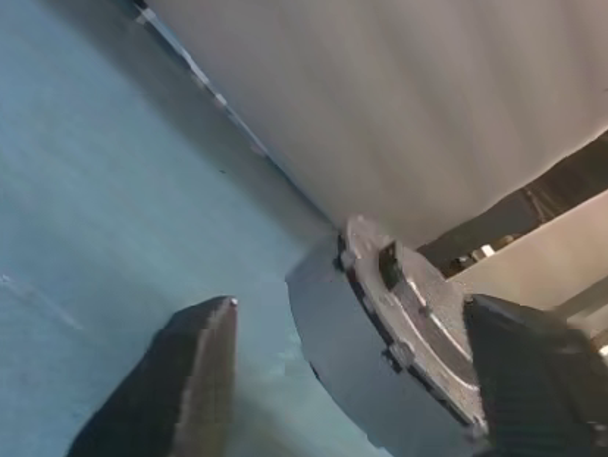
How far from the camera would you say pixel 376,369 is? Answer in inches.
6.8
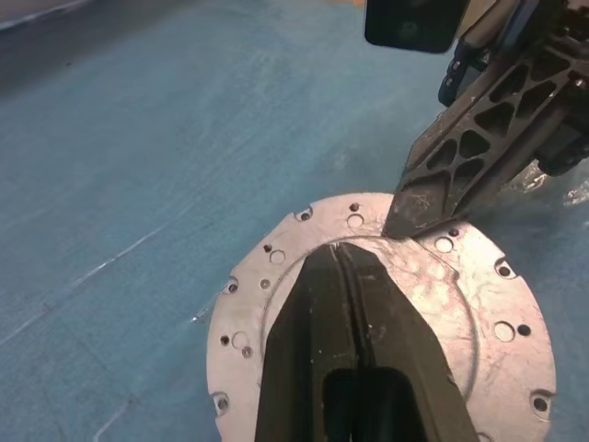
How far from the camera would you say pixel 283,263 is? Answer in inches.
4.6
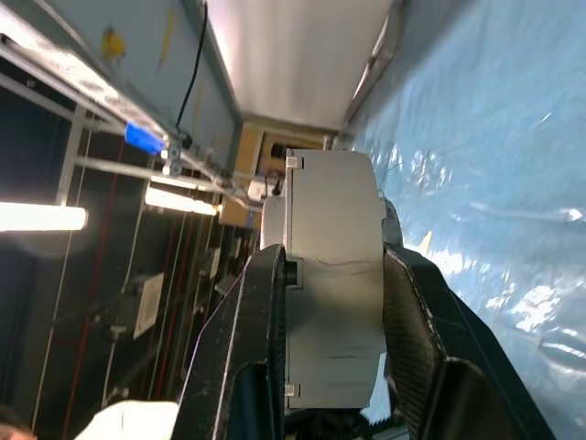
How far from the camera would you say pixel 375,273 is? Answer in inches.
3.5
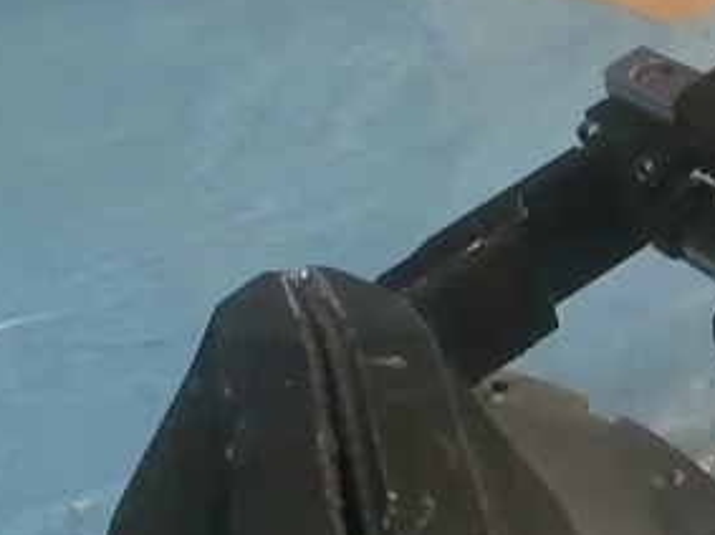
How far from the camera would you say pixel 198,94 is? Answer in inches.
13.6
